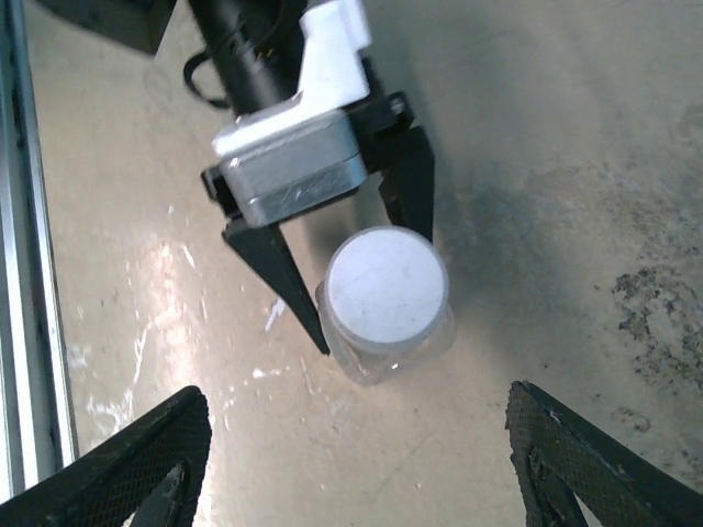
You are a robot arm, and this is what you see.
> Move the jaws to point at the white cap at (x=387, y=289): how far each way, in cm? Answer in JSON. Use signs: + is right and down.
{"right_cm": 0.9, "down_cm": -0.5}
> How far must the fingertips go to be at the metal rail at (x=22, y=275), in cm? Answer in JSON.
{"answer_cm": 33.0}
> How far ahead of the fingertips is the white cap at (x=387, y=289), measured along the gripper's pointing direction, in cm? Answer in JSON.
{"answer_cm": 4.2}
